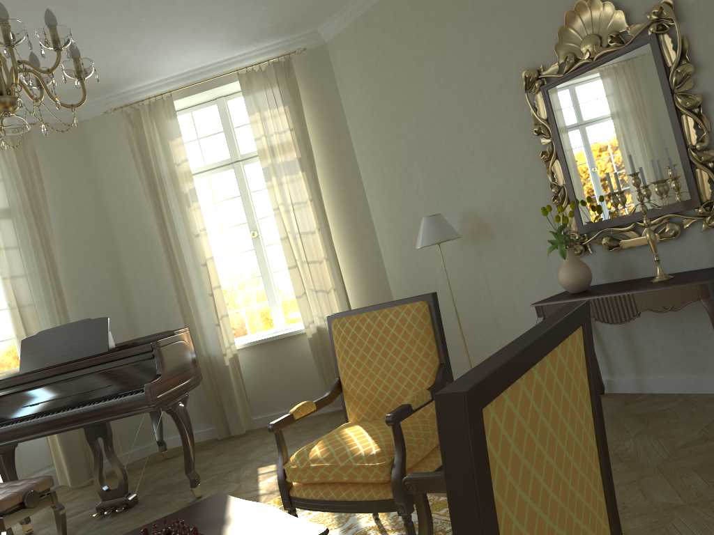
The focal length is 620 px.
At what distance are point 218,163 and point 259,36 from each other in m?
1.42

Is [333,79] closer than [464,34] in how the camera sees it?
No

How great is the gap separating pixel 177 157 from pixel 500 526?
18.6 ft

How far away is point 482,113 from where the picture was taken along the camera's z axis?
15.5ft

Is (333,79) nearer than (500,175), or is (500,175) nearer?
(500,175)

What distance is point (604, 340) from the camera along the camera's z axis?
14.1ft

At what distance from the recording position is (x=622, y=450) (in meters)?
3.27

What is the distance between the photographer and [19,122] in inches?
93.6

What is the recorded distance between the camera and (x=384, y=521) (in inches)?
124

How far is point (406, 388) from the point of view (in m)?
2.91

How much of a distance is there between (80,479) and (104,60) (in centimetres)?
377

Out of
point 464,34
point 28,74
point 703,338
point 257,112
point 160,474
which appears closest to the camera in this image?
point 28,74

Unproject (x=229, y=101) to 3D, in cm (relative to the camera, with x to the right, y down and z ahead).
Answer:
(-134, -174, 648)

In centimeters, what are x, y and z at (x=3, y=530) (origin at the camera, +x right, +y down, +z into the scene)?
(-194, 144, 338)

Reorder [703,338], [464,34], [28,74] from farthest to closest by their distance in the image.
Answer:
[464,34] → [703,338] → [28,74]

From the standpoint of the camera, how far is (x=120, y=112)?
6.31 metres

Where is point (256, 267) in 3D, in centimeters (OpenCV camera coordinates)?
(-105, 0, 649)

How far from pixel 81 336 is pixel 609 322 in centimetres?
359

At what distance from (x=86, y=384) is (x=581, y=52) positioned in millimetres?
4025

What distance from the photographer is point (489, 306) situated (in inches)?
199

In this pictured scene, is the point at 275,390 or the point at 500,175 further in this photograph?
the point at 275,390

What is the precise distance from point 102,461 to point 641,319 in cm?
399

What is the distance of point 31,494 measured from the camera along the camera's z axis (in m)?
3.52
